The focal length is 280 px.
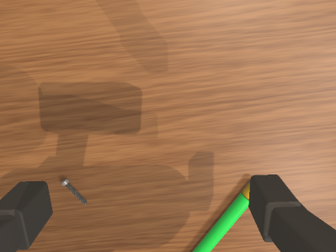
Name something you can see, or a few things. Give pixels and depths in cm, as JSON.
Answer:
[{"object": "bolt", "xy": [73, 191], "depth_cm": 17.7}, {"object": "pen", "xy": [211, 239], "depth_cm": 18.1}]

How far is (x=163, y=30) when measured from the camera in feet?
0.496

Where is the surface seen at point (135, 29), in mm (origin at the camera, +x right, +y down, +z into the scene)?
(-17, -50, 151)

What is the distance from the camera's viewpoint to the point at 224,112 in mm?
163

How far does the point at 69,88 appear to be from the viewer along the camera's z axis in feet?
0.529

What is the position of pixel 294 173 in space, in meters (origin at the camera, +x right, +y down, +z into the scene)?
(0.079, 0.030, 0.174)

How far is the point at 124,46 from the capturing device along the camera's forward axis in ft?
0.505

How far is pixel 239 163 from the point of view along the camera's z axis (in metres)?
0.173

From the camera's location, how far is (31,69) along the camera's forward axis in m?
0.159

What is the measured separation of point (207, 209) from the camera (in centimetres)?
18.3

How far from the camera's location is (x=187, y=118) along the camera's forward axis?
0.541ft
